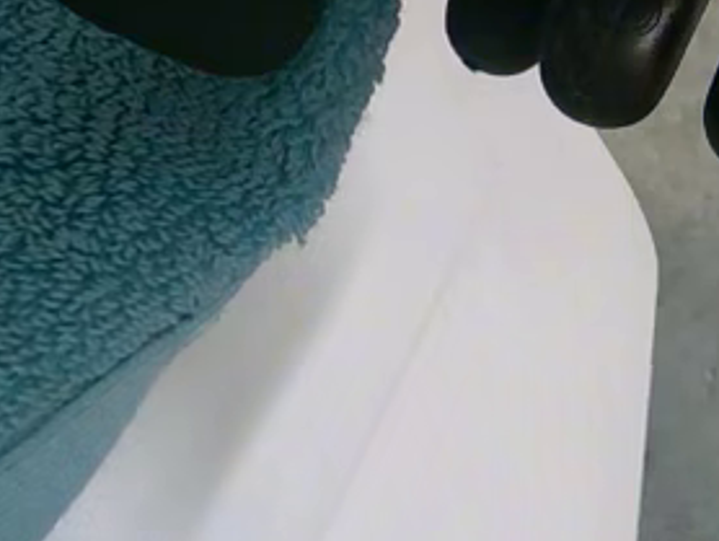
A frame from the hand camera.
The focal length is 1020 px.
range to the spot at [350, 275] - 0.322 m
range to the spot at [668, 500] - 0.682 m
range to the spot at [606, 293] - 0.486 m
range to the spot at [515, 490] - 0.353 m
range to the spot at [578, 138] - 0.540 m
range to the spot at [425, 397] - 0.329 m
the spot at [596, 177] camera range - 0.538 m
